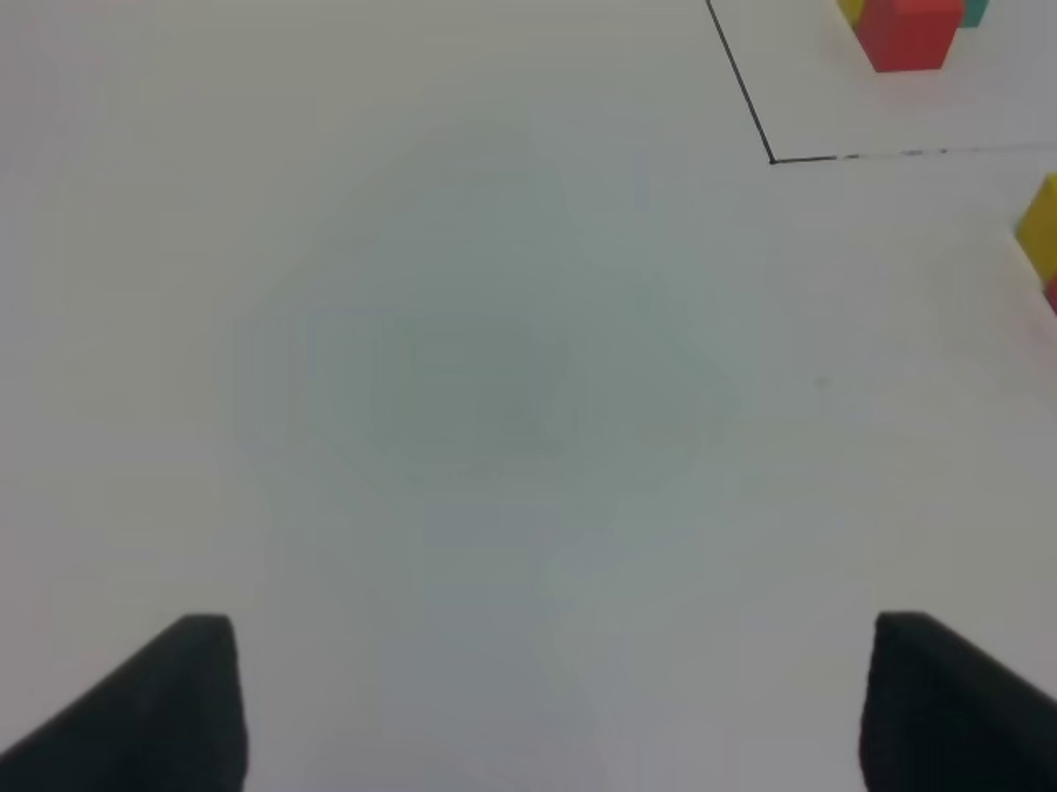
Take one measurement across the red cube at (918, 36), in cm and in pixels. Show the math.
Actual span ≈ 5.4 cm
Edge pixels: (859, 36), (953, 36)
Span in pixels = 953 − 859 = 94 px
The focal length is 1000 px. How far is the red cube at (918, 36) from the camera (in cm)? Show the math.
Depth = focal length × actual span ÷ span in pixels = 1000 × 5.4 ÷ 94 = 57.4 cm
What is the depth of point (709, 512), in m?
0.40
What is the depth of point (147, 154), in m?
0.53
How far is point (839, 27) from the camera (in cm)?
61.8
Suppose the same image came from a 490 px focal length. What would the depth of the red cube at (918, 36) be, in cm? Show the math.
Depth = focal length × actual span ÷ span in pixels = 490 × 5.4 ÷ 94 = 28.1 cm
